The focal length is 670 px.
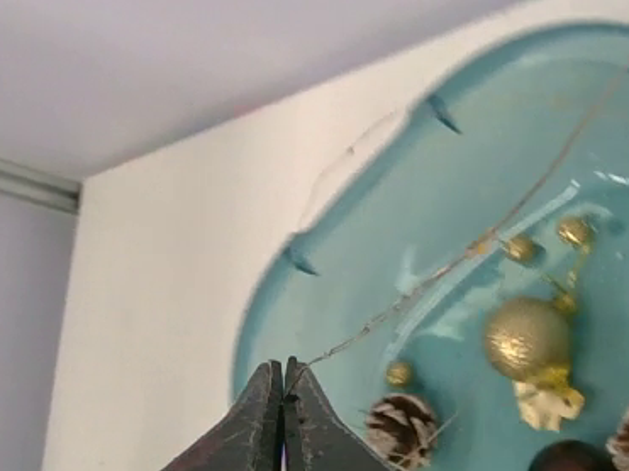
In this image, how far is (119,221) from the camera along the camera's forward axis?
2.084ft

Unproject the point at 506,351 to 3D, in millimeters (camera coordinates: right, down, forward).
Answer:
(85, 52, 295)

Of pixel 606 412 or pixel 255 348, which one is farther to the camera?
pixel 255 348

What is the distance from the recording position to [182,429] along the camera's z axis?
48.8 cm

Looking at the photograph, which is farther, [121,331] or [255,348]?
[121,331]

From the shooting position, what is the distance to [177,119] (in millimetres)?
573

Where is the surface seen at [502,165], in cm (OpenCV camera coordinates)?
(8.4, -3.1, 30.3)

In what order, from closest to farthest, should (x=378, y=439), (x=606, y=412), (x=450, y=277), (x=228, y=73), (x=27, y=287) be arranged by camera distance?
1. (x=606, y=412)
2. (x=378, y=439)
3. (x=450, y=277)
4. (x=228, y=73)
5. (x=27, y=287)

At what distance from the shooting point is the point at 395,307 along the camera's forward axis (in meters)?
0.352

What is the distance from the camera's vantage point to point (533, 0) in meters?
0.373

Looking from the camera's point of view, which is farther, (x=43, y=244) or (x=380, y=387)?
(x=43, y=244)

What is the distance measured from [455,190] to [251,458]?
24.1cm

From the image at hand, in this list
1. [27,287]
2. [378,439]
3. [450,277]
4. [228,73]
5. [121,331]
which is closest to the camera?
[378,439]

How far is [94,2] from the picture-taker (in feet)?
1.384

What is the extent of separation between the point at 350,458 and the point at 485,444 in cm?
25.0

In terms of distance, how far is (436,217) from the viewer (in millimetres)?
322

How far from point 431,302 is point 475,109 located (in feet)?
0.370

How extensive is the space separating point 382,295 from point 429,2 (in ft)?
0.576

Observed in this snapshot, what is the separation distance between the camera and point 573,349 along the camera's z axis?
299 mm

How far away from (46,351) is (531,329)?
59.7cm

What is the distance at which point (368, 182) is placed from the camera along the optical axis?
310 mm

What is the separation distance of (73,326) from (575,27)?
0.549 metres

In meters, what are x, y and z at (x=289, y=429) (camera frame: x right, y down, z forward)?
(-0.004, 0.031, 0.103)
